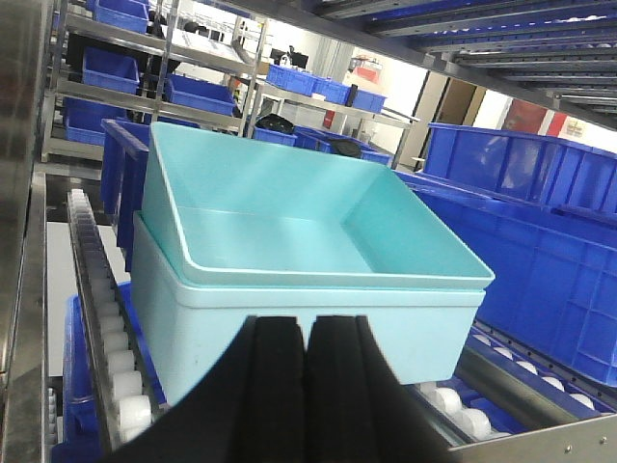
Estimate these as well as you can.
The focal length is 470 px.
Q1. the surface at (339,350) further from lens than the surface at (411,52)
True or false?
A1. false

Q2. Depth to the surface at (386,298), please. I need it in inches. Reply in plain English.
A2. In this image, the depth of the surface at (386,298) is roughly 16.5 inches.

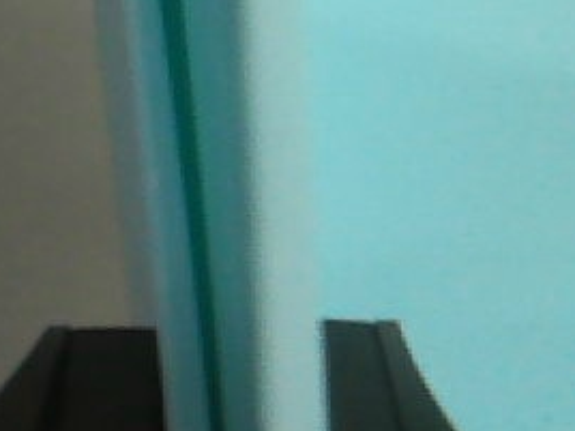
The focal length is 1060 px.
Q3. the surface at (114,363) further from lens than the surface at (565,357)
True or false?
A3. false

Q4. Depth to the surface at (189,101), please. I need it in inches. Reply in plain English.
A4. In this image, the depth of the surface at (189,101) is roughly 3.6 inches.

